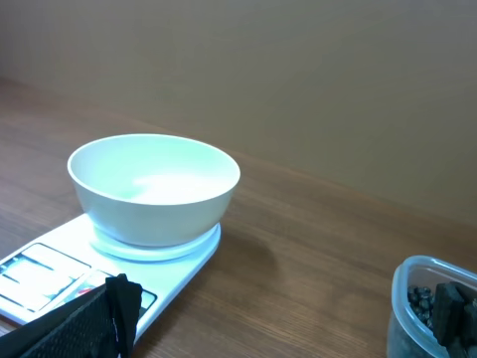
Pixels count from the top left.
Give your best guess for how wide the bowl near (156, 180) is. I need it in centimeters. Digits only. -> 13.4
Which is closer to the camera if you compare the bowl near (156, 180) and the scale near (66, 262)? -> scale
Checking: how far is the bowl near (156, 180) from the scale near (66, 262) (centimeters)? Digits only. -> 13.7
